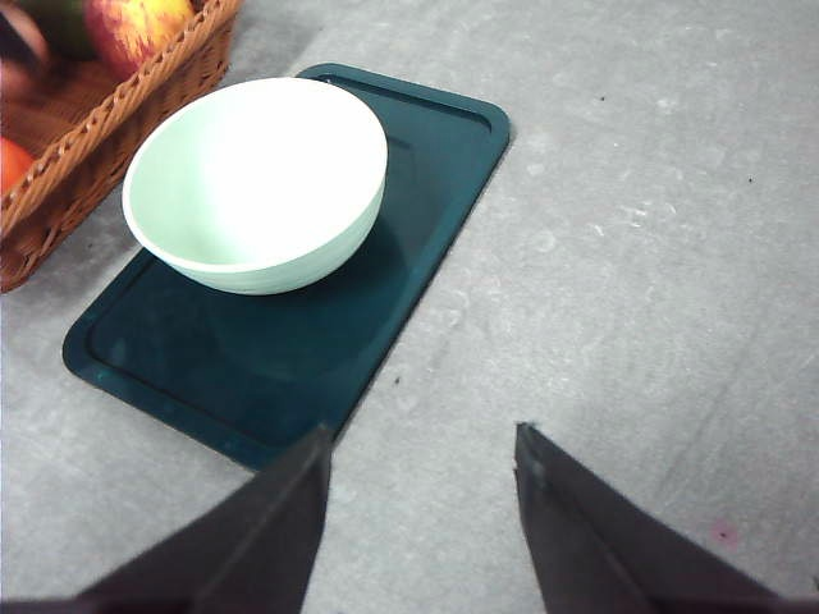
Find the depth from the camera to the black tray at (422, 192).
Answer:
around 35.3 cm
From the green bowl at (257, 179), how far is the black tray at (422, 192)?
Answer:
around 9.9 cm
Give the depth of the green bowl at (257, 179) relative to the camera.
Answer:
around 34.5 cm
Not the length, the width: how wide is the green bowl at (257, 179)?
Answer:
around 13.2 cm
